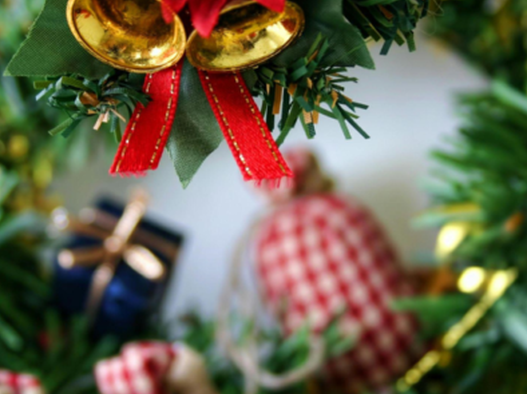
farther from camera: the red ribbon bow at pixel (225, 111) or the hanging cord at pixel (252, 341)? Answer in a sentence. Of the red ribbon bow at pixel (225, 111) and the hanging cord at pixel (252, 341), the one with the larger depth is the hanging cord.
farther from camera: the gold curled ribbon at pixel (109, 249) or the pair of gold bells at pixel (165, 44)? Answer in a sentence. Of the gold curled ribbon at pixel (109, 249) and the pair of gold bells at pixel (165, 44), the one with the larger depth is the gold curled ribbon.
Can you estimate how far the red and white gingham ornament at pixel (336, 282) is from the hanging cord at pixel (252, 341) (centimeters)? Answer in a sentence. As the crow flies, the hanging cord at pixel (252, 341) to the red and white gingham ornament at pixel (336, 282) is 3.5 cm.
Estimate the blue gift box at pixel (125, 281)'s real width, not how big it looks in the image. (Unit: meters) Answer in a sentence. Edge to edge, the blue gift box at pixel (125, 281) spans 0.037 m.
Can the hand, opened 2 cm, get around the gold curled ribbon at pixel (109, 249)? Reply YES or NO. NO
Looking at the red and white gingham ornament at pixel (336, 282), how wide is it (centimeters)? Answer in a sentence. Side to side, the width of the red and white gingham ornament at pixel (336, 282) is about 4.3 cm.
